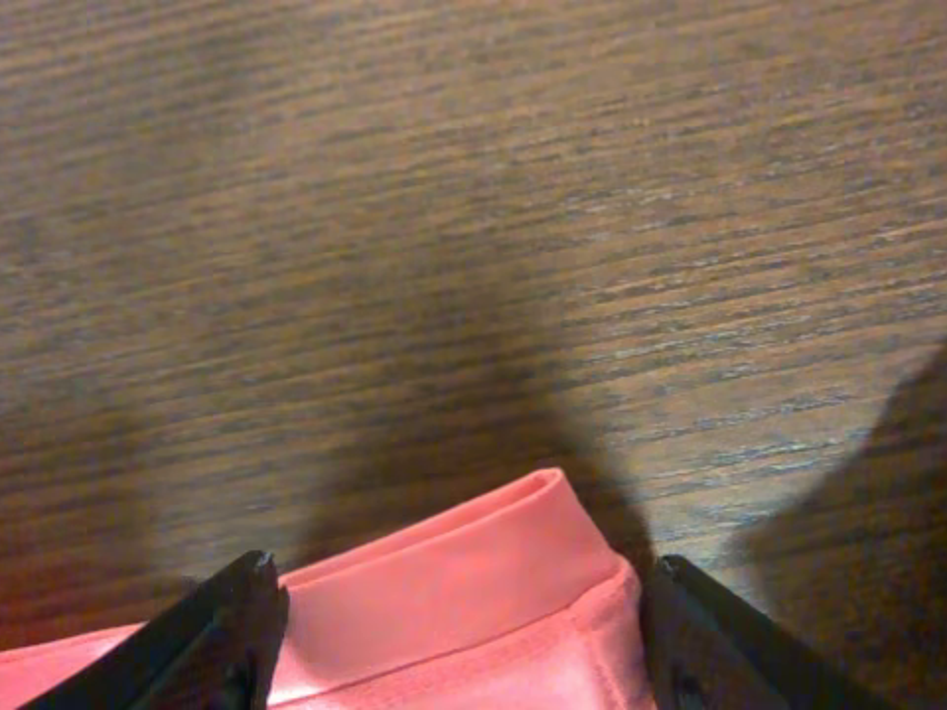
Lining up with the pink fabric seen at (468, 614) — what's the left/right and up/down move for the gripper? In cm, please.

Right 0.2 centimeters, then down 0.7 centimeters

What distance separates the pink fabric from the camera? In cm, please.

9.9 centimeters

